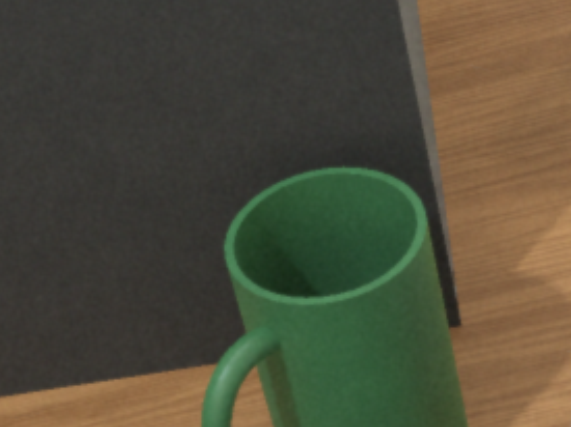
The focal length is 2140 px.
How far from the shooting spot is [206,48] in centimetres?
72.0

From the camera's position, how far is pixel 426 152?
752 millimetres

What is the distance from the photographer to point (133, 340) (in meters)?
0.807

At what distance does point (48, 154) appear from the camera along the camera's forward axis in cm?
74.7

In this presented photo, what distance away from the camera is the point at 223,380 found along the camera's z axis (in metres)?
0.683

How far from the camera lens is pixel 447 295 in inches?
31.34

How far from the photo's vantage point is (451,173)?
34.42 inches
